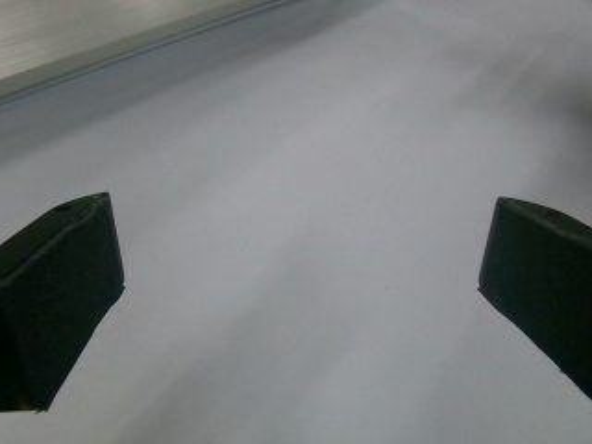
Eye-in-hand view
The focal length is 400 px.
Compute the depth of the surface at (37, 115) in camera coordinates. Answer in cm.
roughly 20.4 cm
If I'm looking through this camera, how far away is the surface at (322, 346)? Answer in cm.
roughly 16.0 cm
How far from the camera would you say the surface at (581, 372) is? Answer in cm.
roughly 7.5 cm
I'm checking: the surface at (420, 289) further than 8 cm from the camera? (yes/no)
yes
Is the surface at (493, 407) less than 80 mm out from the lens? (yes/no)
no
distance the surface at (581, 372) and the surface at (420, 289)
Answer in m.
roughly 0.112 m
